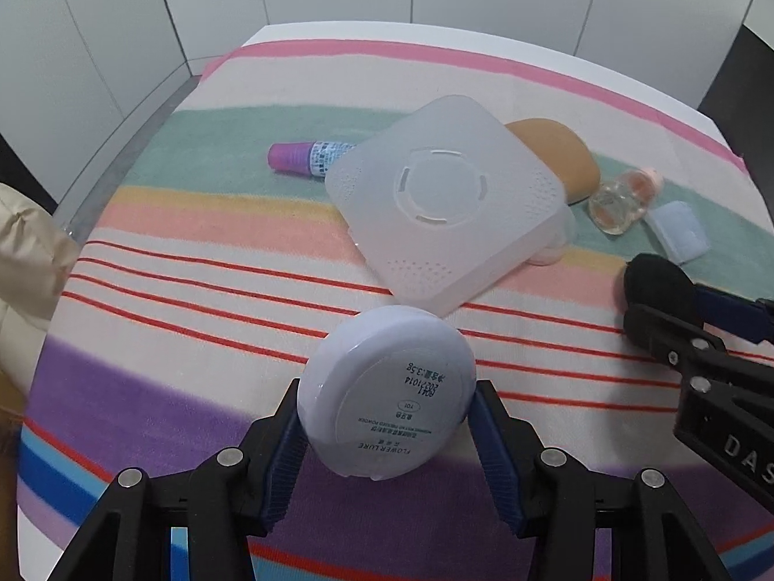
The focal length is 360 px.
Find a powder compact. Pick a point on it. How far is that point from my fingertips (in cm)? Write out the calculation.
Where the fingertips would meet: pixel (388, 390), depth ≈ 13.1 cm
Powder compact: pixel (385, 390), depth ≈ 9.2 cm
Forward = object depth − fingertip depth = 9.2 − 13.1 = -3.9 cm
Right of the fingertips ≈ -0.1 cm
Down from the fingertips ≈ -1.0 cm
Straight-line distance = √(forward² + right² + down²) = √((-3.9)² + (-0.1)² + (-1.0)²) = 4.0 cm
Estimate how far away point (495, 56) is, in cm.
25.1
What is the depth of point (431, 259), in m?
0.132
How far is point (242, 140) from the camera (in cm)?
19.7
